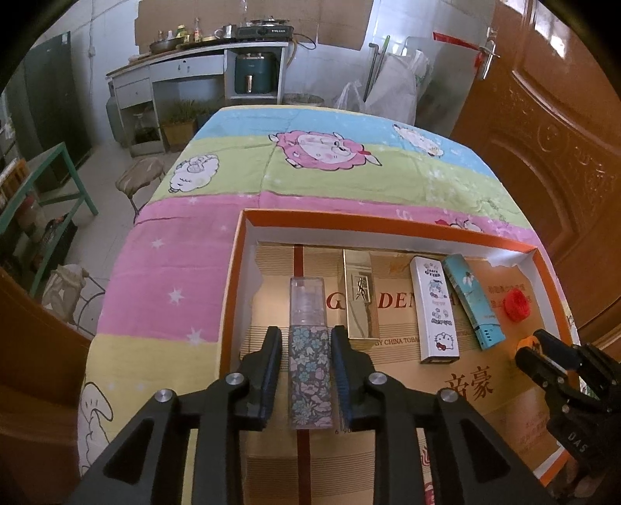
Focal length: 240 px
Weighing the point at (211, 312) against the point at (418, 410) for camera distance, the nearer is the point at (418, 410).
The camera's distance to the point at (351, 471) comes out to 9.1 cm.
The depth of the point at (315, 272) is 15.8 cm.
The point at (217, 445) sits 4.7 cm from the camera.
The point at (501, 337) and the point at (211, 312) sit about 20.1 cm from each other.
